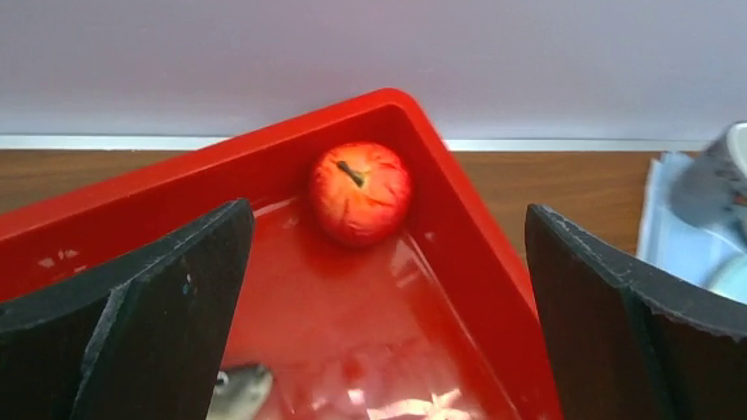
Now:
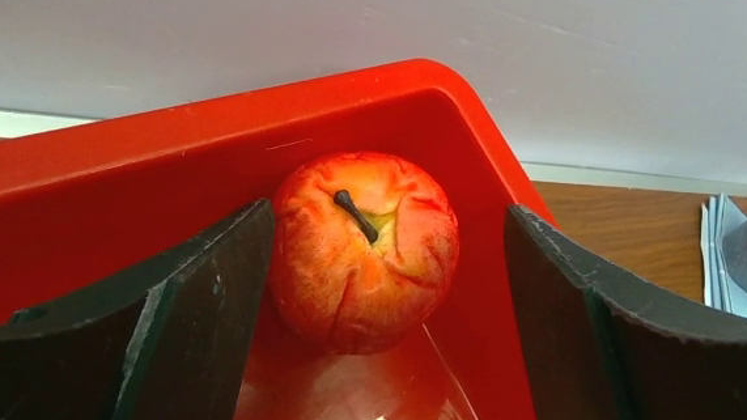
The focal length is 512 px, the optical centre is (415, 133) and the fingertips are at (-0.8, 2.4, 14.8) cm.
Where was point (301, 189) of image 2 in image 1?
[323, 162]
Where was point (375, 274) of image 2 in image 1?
[359, 200]
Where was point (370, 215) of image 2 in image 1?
[358, 172]
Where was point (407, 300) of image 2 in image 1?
[376, 212]
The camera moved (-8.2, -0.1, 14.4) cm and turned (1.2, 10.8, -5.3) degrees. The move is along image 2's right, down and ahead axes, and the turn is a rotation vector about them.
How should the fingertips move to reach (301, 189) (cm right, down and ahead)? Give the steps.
Same point in image 1: (323, 162)
Lens distortion: small
With the camera's turn undone = (323, 162) rotated by (-1.2, -10.8, 5.3) degrees = (216, 161)
Parallax in x = 216 - 301 = -85 px
Pixels from centre = 216 - 415 = -199 px
Depth = (focal length * move right - pixels from centre * move ahead) / parallax = (512 * (-8.2) - (-199) * 14.4) / (-85) = (-4198.4 - (-2865.6)) / (-85) = -1332.8 / (-85) = 15.7 cm
Right of the camera = (x - centre x) * depth / focal length = (301 - 415) * 15.7 / 512 = -3.5 cm
Down from the camera = (y - centre y) * depth / focal length = (189 - 133) * 15.7 / 512 = 1.7 cm
From the fingertips = (right, down, depth) - fingertips = (-3.5, 1.7, 15.7) - (-0.8, 2.4, 14.8) = (-2.7, -0.7, 0.9) cm
Between the fingers? maybe
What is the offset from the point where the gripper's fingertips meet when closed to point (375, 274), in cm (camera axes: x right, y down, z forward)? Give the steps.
Same point in image 1: (359, 200)
Lens distortion: small
With the camera's turn undone = (359, 200) rotated by (-1.2, -10.8, 5.3) degrees = (251, 204)
Parallax in x = 251 - 375 = -124 px
Pixels from centre = 251 - 415 = -164 px
Depth = (focal length * move right - pixels from centre * move ahead) / parallax = (512 * (-8.2) - (-164) * 14.4) / (-124) = (-4198.4 - (-2361.6)) / (-124) = -1836.8 / (-124) = 14.8 cm
Right of the camera = (x - centre x) * depth / focal length = (375 - 415) * 14.8 / 512 = -1.2 cm
Down from the camera = (y - centre y) * depth / focal length = (274 - 133) * 14.8 / 512 = 4.1 cm
From the fingertips = (right, down, depth) - fingertips = (-1.2, 4.1, 14.8) - (-0.8, 2.4, 14.8) = (-0.4, 1.7, 0.0) cm
Between the fingers? maybe
